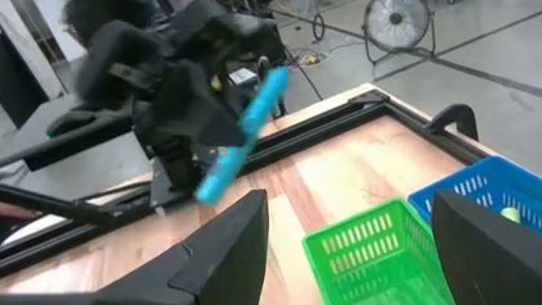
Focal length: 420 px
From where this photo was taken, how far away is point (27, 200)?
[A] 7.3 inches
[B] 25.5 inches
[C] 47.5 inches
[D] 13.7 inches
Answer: [B] 25.5 inches
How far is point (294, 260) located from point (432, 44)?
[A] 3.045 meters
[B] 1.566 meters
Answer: [A] 3.045 meters
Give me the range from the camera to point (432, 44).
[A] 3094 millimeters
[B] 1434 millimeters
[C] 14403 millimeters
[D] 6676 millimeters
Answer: [A] 3094 millimeters
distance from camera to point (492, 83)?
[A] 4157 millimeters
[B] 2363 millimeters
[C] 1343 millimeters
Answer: [B] 2363 millimeters
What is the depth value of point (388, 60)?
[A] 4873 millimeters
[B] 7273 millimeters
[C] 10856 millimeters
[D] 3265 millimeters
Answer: [D] 3265 millimeters
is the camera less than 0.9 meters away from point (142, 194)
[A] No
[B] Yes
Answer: [B] Yes
